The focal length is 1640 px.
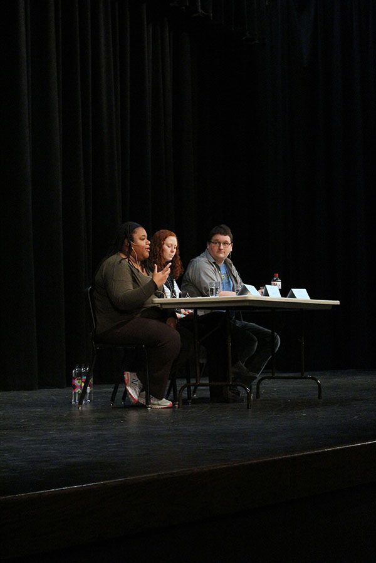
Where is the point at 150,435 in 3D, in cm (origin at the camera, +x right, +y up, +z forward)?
(-13, -52, 551)

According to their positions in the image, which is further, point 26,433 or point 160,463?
point 26,433

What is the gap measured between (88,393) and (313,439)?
387 cm

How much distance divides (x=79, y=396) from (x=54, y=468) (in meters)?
4.52

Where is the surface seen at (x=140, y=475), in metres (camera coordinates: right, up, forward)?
(-0.10, -0.43, 3.59)

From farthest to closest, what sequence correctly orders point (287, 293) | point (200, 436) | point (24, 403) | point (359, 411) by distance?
point (287, 293), point (24, 403), point (359, 411), point (200, 436)

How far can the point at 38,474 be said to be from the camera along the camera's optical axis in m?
3.85

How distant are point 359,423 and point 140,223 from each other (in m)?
6.05

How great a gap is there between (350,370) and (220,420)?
703cm

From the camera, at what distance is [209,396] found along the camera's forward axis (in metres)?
8.92

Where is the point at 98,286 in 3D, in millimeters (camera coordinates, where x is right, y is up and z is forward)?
(-427, -22, 7828)

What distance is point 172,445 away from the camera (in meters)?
4.88

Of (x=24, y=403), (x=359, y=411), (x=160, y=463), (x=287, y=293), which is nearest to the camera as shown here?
(x=160, y=463)

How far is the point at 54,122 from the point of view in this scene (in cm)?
1034

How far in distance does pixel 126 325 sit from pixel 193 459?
3495 mm

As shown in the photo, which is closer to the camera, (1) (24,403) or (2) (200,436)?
(2) (200,436)

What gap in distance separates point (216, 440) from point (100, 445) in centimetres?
38

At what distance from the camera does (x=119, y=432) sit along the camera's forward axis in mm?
5730

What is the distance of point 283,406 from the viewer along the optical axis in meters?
7.48

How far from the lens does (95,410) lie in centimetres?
750

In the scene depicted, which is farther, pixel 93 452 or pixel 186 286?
pixel 186 286

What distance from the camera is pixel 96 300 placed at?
7832mm

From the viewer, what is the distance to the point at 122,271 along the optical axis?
7.76 m
